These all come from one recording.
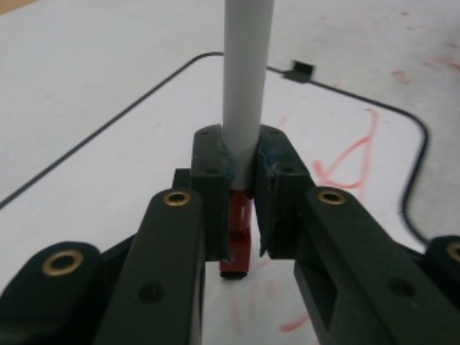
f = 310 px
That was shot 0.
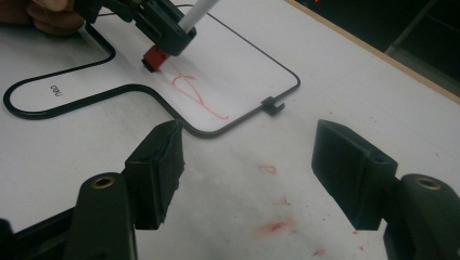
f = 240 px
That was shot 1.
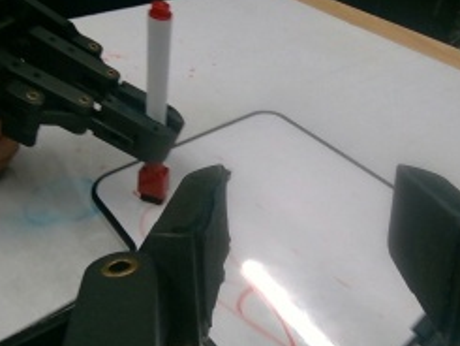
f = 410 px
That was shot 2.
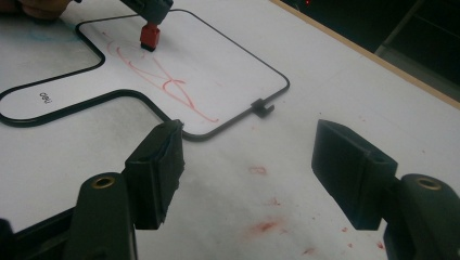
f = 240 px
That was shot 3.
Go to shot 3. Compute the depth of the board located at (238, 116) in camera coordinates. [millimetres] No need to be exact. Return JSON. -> {"value_mm": 218}
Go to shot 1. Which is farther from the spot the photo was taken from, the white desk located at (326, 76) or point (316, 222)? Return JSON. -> {"value": "white desk located at (326, 76)"}
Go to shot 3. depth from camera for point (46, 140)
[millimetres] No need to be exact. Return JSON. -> {"value_mm": 160}
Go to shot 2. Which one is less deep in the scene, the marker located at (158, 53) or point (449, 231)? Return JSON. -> {"value": "point (449, 231)"}
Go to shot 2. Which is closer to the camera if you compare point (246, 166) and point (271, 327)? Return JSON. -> {"value": "point (271, 327)"}
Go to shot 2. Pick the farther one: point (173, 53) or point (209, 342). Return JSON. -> {"value": "point (173, 53)"}
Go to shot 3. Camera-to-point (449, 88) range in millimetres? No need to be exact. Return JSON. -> {"value_mm": 1292}
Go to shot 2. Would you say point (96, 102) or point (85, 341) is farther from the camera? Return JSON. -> {"value": "point (96, 102)"}
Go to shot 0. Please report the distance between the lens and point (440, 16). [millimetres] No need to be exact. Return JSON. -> {"value_mm": 277}
